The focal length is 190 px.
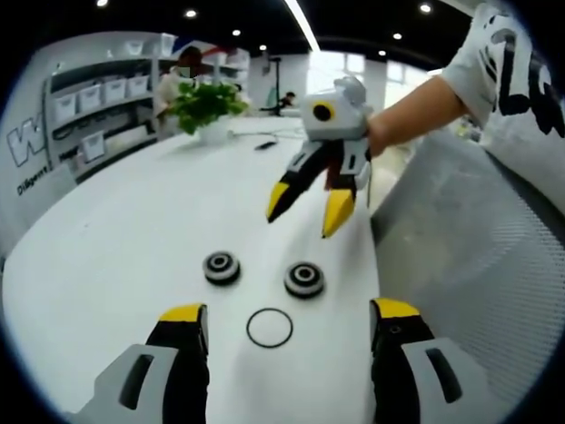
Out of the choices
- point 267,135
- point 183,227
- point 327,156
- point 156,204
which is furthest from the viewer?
point 267,135

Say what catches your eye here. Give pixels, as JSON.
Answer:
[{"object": "white shirt", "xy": [523, 57]}]

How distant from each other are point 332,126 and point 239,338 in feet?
0.82

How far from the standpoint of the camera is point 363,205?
1.144ft

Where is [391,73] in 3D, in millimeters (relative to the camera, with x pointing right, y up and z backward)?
(2718, 3528, -3407)

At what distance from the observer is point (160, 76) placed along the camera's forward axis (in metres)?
1.65

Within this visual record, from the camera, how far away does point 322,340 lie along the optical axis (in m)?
0.15

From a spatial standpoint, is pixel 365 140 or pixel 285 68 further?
pixel 285 68

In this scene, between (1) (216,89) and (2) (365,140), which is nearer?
(2) (365,140)

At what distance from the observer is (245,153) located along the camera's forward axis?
2.073ft

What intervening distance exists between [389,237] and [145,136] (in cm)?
272.9

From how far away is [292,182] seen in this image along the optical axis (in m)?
0.23

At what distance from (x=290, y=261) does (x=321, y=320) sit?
8.7 centimetres

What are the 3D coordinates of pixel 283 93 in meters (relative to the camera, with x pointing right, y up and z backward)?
(0.022, 3.046, -4.300)

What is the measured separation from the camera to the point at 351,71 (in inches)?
145.59

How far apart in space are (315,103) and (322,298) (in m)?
0.22

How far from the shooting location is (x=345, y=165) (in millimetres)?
203

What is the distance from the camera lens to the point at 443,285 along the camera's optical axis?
0.14 m
